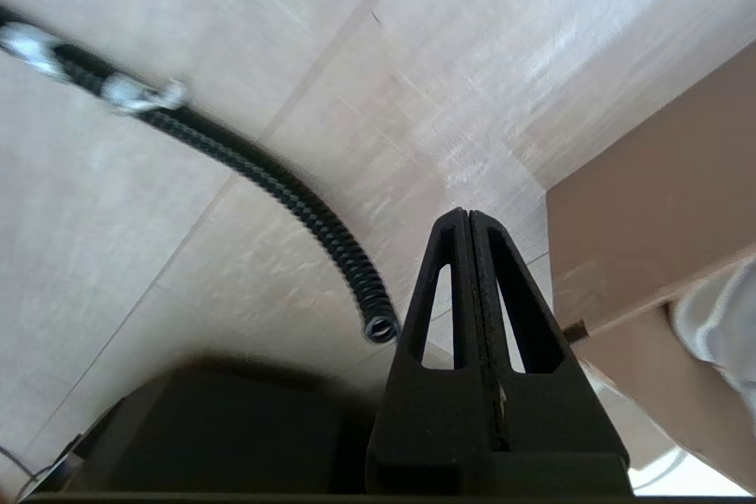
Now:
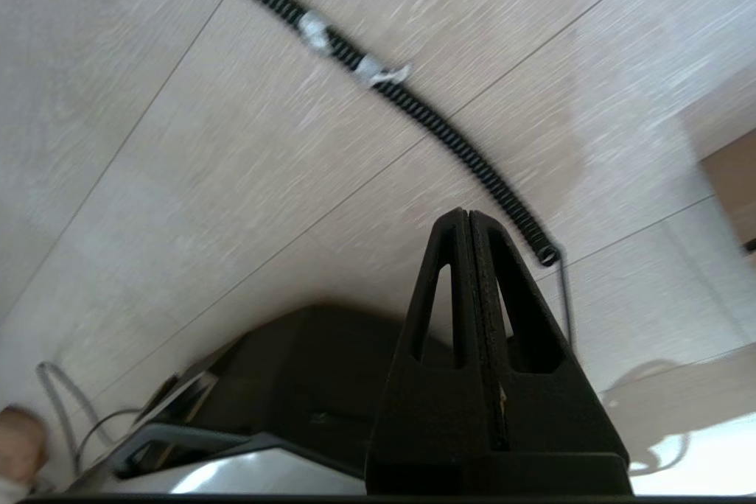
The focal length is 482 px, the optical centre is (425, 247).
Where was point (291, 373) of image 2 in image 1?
[121, 480]
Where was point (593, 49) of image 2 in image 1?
[411, 34]
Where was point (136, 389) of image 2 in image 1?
[57, 445]
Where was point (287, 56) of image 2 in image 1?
[31, 86]
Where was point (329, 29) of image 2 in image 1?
[52, 44]
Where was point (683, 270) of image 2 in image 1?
hidden
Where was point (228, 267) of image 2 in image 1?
[89, 326]
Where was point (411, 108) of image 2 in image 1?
[198, 140]
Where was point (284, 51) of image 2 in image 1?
[24, 81]
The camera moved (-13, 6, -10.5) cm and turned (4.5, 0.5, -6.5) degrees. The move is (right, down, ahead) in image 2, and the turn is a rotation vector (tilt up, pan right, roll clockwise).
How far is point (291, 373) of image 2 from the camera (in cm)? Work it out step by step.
Same point in image 1: (121, 480)
Lens distortion: small
Without the rotation = (121, 480) rotated by (-4.5, -0.5, 6.5) degrees = (75, 492)
Shift in x = 75 − 291 = -216 px
Pixels from centre = 75 − 425 = -350 px
Depth = (focal length × move right − pixels from centre × move ahead) / shift = (482 × (-13) − (-350) × (-10.5)) / (-216) = (-6266 − 3675) / (-216) = -9941 / (-216) = 46.0 cm
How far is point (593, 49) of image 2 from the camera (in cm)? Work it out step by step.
Same point in image 1: (411, 34)
Lens distortion: small
Without the rotation = (411, 34) rotated by (-4.5, -0.5, 6.5) degrees = (429, 77)
Shift in x = 429 − 593 = -164 px
Pixels from centre = 429 − 425 = 4 px
Depth = (focal length × move right − pixels from centre × move ahead) / shift = (482 × (-13) − 4 × (-10.5)) / (-164) = (-6266 − (-42)) / (-164) = -6224 / (-164) = 38.0 cm
